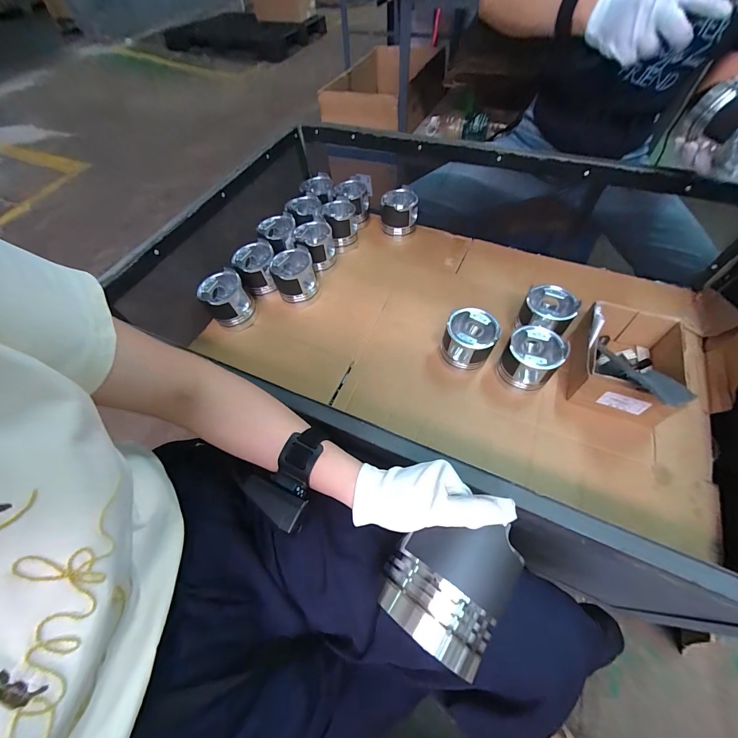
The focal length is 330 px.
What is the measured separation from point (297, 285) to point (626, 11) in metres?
0.674

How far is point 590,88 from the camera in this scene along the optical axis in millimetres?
718

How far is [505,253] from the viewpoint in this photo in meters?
0.885

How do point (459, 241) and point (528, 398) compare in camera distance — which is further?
point (459, 241)

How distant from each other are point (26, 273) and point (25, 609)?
0.201m

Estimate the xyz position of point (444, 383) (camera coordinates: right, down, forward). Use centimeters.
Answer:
(15.6, 3.0, 67.3)

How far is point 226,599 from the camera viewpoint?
0.306 metres

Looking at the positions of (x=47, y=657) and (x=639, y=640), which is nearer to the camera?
(x=47, y=657)

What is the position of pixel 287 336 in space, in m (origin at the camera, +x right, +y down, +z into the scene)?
(-0.184, -0.074, 0.741)

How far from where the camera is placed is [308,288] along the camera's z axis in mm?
760

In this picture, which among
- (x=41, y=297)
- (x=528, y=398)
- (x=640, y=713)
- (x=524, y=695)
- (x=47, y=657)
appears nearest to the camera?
(x=47, y=657)

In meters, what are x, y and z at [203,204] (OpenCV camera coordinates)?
(-0.348, -0.345, 0.684)

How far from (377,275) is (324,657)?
2.447ft

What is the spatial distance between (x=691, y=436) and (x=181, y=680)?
2.637 feet

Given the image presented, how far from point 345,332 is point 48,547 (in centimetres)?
62.0

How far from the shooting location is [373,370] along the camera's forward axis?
2.306ft

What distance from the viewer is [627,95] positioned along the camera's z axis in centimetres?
72.9

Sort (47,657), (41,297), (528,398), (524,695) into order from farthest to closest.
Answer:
(528,398) → (524,695) → (41,297) → (47,657)

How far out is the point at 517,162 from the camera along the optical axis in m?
0.739

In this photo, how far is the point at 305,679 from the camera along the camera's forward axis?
1.077ft

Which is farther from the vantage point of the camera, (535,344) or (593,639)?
(535,344)

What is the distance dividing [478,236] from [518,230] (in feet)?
0.340

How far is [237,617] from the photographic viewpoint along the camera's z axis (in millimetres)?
316
